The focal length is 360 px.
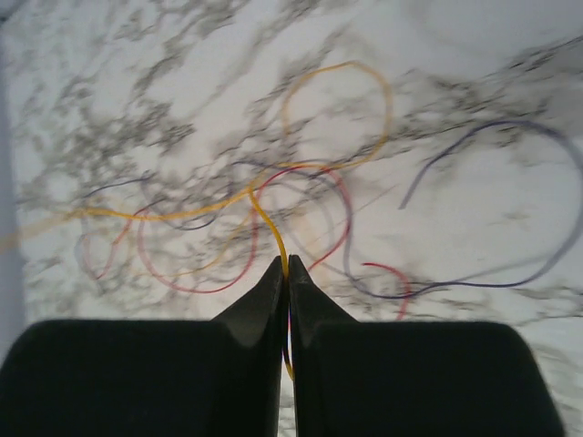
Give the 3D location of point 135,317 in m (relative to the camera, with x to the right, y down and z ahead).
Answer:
(-0.220, 0.135, 0.495)

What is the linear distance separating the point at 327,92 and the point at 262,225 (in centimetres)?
13.9

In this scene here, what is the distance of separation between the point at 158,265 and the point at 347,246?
27.0cm

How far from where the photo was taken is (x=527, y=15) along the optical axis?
8.90 inches

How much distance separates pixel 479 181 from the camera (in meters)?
0.247

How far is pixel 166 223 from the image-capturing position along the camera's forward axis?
1.457ft

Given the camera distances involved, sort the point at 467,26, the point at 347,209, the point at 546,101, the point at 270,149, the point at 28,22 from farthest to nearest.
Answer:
the point at 28,22 → the point at 270,149 → the point at 347,209 → the point at 467,26 → the point at 546,101

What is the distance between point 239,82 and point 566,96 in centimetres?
27.6

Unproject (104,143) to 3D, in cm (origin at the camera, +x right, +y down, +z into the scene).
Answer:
(-27.4, -11.2, 51.6)

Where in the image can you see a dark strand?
(466, 133)

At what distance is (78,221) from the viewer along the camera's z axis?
57.1cm

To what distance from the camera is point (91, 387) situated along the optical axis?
0.097 feet

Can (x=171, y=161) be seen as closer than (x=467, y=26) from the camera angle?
No

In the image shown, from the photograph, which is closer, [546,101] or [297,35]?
[546,101]

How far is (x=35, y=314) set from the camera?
69.3 cm

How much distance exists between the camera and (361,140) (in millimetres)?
294

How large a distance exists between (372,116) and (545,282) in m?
0.169

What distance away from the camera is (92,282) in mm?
558
